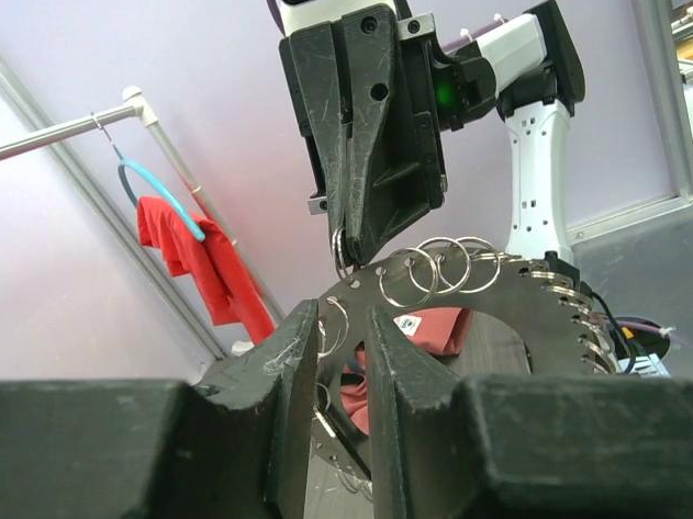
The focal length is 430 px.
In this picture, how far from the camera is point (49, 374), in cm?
~72.8 centimeters
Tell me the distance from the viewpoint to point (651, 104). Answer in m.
~0.652 meters
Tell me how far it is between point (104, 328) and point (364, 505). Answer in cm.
~62.9 centimeters
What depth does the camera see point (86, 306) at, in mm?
~827 millimeters
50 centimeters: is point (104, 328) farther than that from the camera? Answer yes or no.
Yes
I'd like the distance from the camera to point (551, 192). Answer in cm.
~47.8 centimeters
